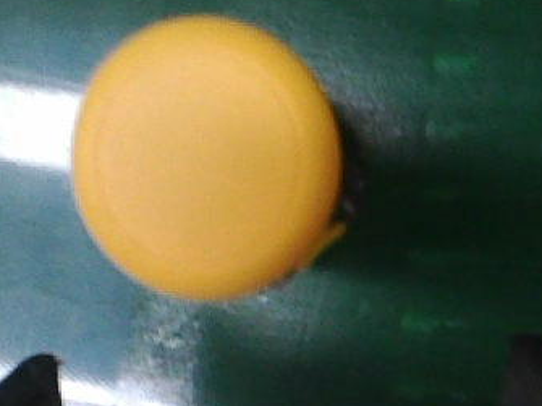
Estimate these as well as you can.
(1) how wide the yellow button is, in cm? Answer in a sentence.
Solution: It measures about 3.6 cm.
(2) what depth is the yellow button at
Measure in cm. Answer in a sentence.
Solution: That's 10.3 cm.
